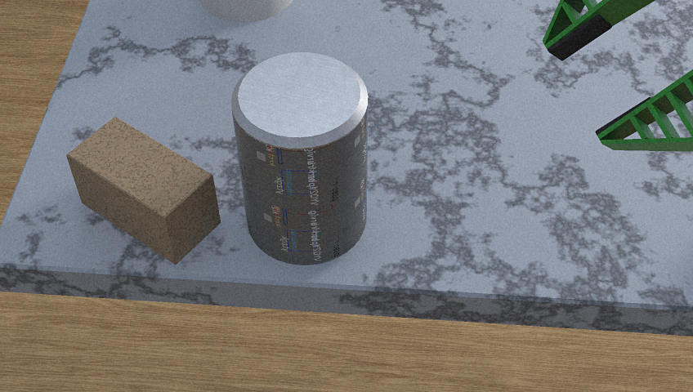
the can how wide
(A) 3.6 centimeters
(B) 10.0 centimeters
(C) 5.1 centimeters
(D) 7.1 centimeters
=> (D) 7.1 centimeters
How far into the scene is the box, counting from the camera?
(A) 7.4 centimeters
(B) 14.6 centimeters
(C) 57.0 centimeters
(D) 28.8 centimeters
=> (C) 57.0 centimeters
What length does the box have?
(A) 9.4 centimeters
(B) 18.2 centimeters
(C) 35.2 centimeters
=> (A) 9.4 centimeters
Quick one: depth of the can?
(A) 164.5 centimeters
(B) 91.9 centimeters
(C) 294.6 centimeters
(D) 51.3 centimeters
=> (D) 51.3 centimeters
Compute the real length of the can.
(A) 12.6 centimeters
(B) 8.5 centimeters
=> (A) 12.6 centimeters
